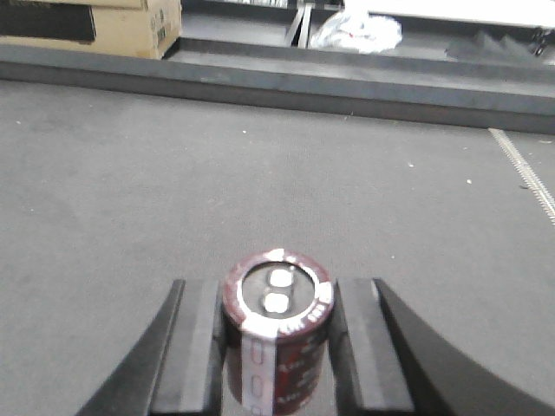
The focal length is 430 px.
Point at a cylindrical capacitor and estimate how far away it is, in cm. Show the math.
Location: (278, 292)
Opposite edges: (228, 332), (326, 332)
Span in pixels = 326 - 228 = 98 px
True span ≈ 2.3 cm
Distance from the camera = focal length · true span / span in pixels = 430 · 2.3 / 98 = 10.1 cm
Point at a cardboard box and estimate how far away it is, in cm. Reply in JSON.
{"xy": [130, 28], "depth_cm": 85.8}
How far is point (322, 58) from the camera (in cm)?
107.8
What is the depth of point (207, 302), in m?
0.10
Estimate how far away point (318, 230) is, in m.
0.59
